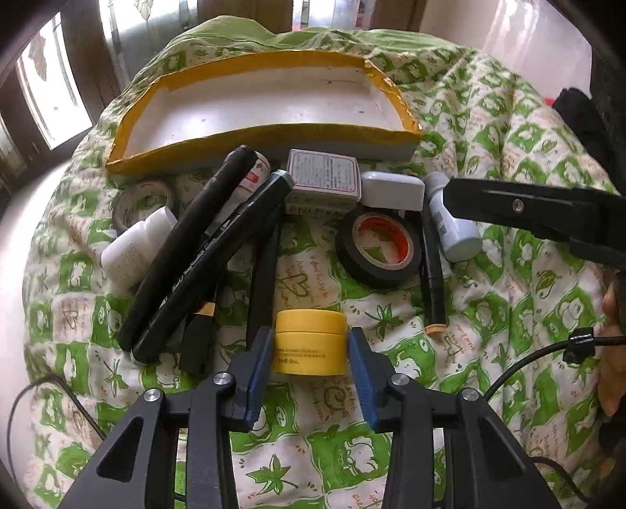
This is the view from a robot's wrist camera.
the depth at point (254, 464)?
0.096 metres
What's the camera depth reading for the quilt located at (508, 313)?
0.140 metres
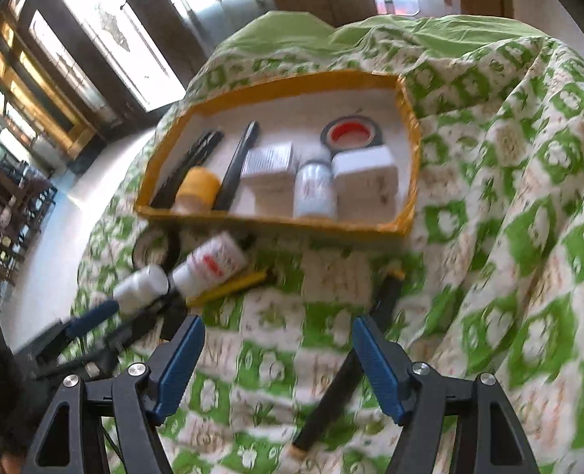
the depth at the black marker located at (345, 369)?
0.142 metres
What's the camera depth reading for point (405, 369)?
0.069 metres
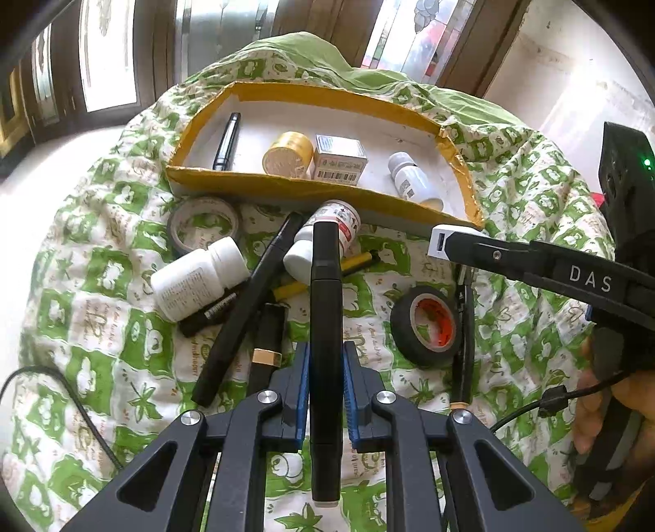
the depth at point (229, 409)?
0.124 metres
What's the camera depth reading for the long black pen located at (326, 327)?
0.108 metres
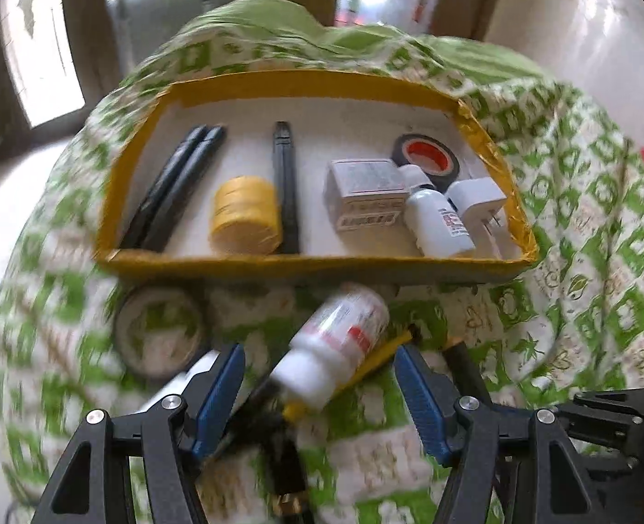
the depth at the small carton located at (366, 194)?
0.162 metres
What's the camera depth reading for the yellow spool located at (245, 215)?
0.138 metres
